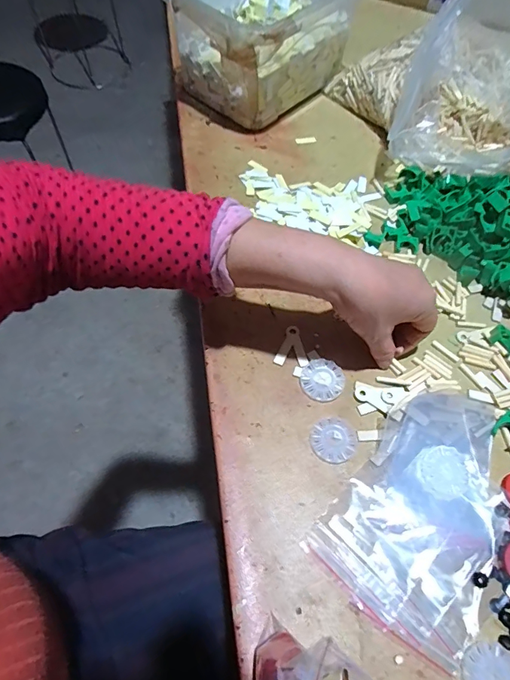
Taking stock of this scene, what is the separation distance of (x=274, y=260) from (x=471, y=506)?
250 mm

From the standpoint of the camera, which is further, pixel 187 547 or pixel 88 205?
pixel 187 547

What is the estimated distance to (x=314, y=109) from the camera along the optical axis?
0.600m

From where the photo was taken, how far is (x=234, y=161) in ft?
1.752

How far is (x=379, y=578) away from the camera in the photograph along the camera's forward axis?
29.4cm

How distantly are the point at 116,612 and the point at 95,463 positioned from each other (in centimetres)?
71.6

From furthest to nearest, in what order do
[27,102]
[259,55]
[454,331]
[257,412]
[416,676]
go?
[27,102], [259,55], [454,331], [257,412], [416,676]

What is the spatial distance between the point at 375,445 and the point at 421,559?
92 mm

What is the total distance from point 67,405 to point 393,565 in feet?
3.260

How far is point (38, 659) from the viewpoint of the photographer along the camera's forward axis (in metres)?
0.240

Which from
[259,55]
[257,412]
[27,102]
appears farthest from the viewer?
[27,102]

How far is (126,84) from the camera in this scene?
1723 millimetres

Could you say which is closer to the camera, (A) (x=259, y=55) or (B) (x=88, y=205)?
(B) (x=88, y=205)

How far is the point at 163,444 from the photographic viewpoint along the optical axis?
41.69 inches

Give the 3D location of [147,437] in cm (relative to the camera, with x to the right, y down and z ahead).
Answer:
(-27.5, 25.4, 105.9)

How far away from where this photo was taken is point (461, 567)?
297mm

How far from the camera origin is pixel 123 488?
1.017 metres

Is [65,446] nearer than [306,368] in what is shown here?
No

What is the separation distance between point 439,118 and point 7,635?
2.161 ft

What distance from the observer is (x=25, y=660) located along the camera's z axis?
231 millimetres

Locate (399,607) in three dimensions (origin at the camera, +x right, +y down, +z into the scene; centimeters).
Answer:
(10.3, 19.2, 28.3)

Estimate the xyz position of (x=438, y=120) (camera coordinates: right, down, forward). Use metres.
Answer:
(0.233, -0.276, 0.534)

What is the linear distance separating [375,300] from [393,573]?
20.4cm
